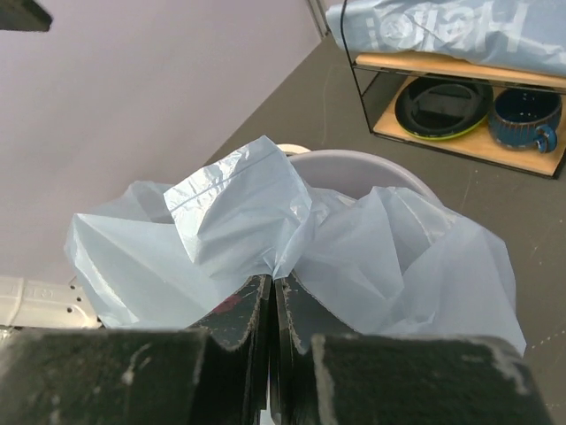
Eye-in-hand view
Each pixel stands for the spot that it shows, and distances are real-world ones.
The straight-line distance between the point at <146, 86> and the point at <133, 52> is 0.066 meters.
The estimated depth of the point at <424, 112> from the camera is 0.597 meters.
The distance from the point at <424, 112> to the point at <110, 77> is 0.583 meters.
